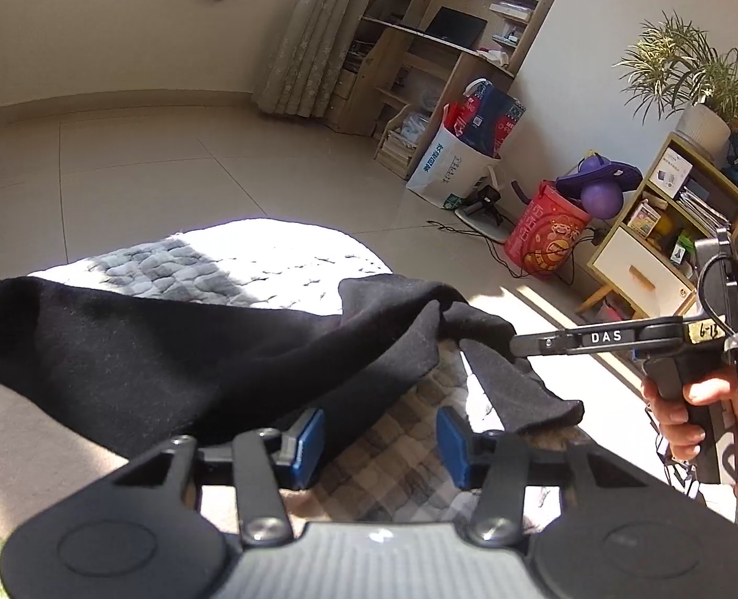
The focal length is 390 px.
Operator: Between the garment at (176, 352) and the quilted cover at (218, 263), how far is it?
a. 3 centimetres b. 5 centimetres c. 9 centimetres
Robot: c. 9 centimetres
Operator: depth from camera for the sleeve at (511, 383)
a. 24 centimetres b. 41 centimetres
Robot: a. 24 centimetres
Operator: Tell me how far into the scene the quilted cover at (218, 263) sits, measured from the camera.
a. 56 centimetres b. 124 centimetres c. 26 centimetres d. 12 centimetres
Robot: c. 26 centimetres
Operator: Work out how far the garment at (176, 352) is from the camera's viewpoint.
a. 10 centimetres b. 5 centimetres c. 18 centimetres
Robot: c. 18 centimetres
Operator: Would you say pixel (628, 549) sits under 2 centimetres away from the camera?
a. Yes b. No
Robot: b. No
Operator: Nearer to camera: pixel (483, 390), or pixel (556, 154)?
a. pixel (483, 390) b. pixel (556, 154)
Robot: a. pixel (483, 390)
Operator: For this photo, is pixel (230, 163) or pixel (200, 408) closer to the camera?
a. pixel (200, 408) b. pixel (230, 163)
Robot: a. pixel (200, 408)
Operator: Checking: how far is the sleeve at (511, 383) from pixel (483, 390)?
a. 1 centimetre b. 2 centimetres c. 4 centimetres
Robot: b. 2 centimetres
